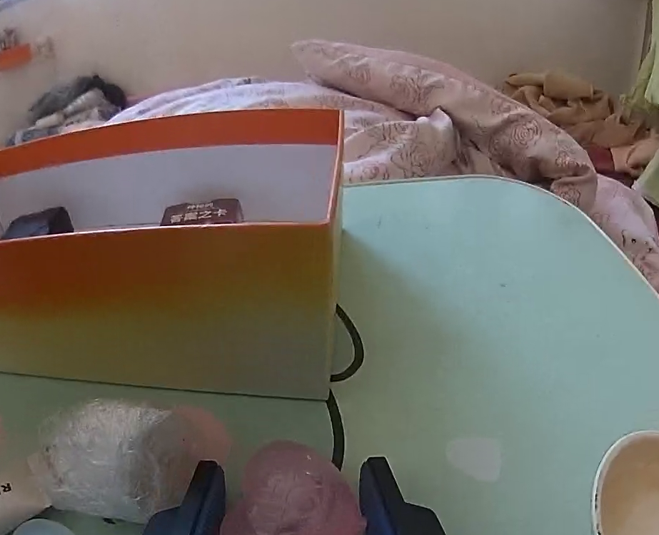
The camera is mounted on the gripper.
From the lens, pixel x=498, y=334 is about 17.8 cm away.
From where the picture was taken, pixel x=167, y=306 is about 12.3 cm away.
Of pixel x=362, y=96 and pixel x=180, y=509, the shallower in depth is pixel x=180, y=509.
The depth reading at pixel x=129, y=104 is 131.5 cm.
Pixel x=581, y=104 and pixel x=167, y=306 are 97.3 cm apart.
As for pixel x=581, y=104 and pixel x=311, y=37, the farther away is pixel x=311, y=37.
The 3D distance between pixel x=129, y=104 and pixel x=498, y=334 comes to 147.9 cm.
